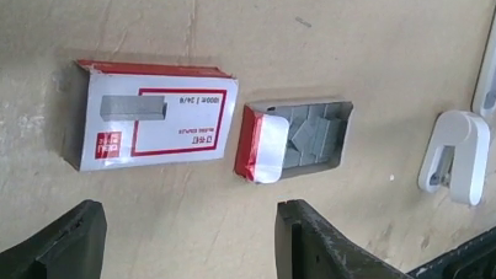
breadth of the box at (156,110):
0.039m
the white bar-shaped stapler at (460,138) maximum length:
0.059m
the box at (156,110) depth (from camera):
0.203m
